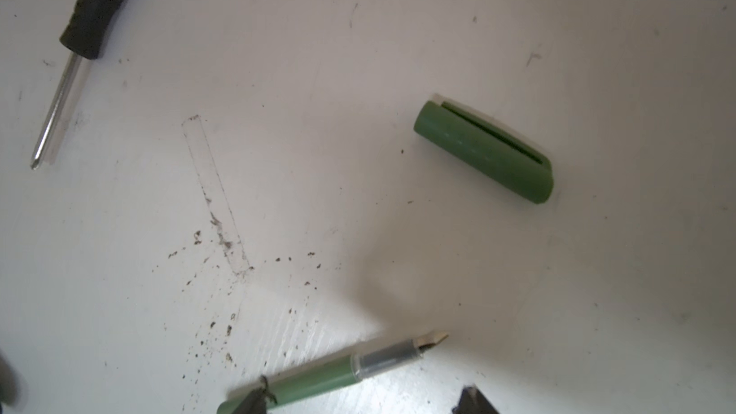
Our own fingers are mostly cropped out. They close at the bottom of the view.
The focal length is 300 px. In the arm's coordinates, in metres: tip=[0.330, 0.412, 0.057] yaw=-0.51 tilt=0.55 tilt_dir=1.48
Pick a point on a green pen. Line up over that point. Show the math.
Green pen: at (313, 382)
Spot straight below the gripper: (382, 356)
Offset right in the image ≈ -0.032 m
Offset up in the image ≈ -0.013 m
Image right, in the arm's axes = (cos(yaw), sin(yaw)) = (cos(-0.51), sin(-0.51)) = (0.873, -0.488)
Image up, in the arm's axes = (-sin(yaw), cos(yaw)) = (0.488, 0.873)
Move = offset right × image right + offset up × image up = -0.032 × (0.873, -0.488) + (-0.013) × (0.488, 0.873) = (-0.034, 0.004) m
Goal = tip + move = (0.330, 0.412) + (-0.034, 0.004) = (0.296, 0.416) m
Length of the move = √((-0.034)² + 0.004²) = 0.034 m
Lined up already (within 0.02 m)? 0.034 ≥ 0.02, so no
